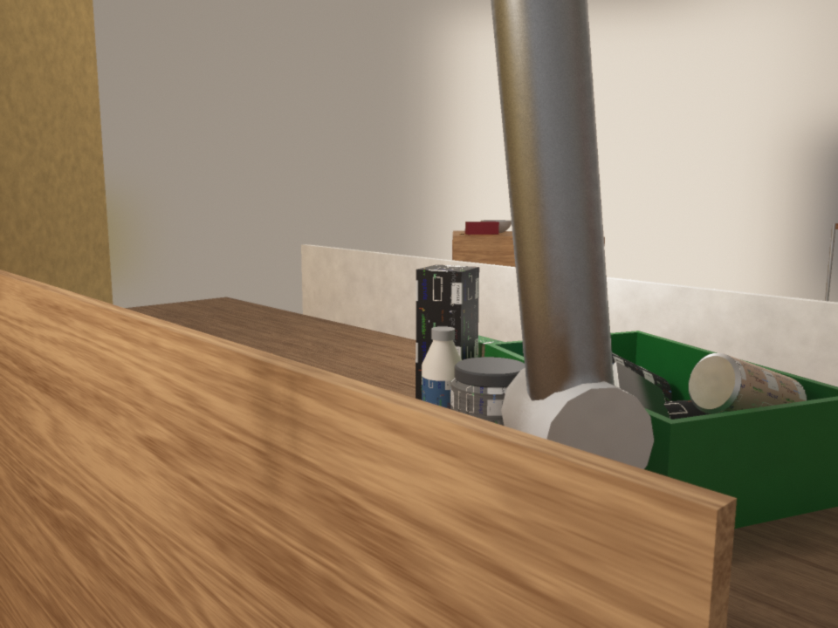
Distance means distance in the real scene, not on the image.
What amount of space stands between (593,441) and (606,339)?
87 millimetres

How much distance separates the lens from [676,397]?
106.5cm

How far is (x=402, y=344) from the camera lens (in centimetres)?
160.6

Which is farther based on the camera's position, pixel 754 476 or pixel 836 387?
pixel 836 387

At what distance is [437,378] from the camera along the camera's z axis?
963mm

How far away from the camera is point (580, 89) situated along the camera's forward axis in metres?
0.598

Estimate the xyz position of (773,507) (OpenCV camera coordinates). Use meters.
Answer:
(0.362, 0.197, 0.774)

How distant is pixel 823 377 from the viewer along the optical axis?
1306 mm

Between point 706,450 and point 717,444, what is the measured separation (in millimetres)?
13

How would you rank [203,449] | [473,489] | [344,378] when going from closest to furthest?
[473,489] → [344,378] → [203,449]

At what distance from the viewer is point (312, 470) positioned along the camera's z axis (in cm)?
61.3

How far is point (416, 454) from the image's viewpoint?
0.515 meters

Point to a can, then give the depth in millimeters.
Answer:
[738,385], 781 millimeters

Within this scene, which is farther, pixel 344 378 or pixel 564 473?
pixel 344 378

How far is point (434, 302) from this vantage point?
1.096m

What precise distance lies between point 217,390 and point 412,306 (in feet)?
4.477

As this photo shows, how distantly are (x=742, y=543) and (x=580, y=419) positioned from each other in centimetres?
24.3

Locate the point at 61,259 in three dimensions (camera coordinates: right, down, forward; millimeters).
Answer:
(-2313, -353, 4908)
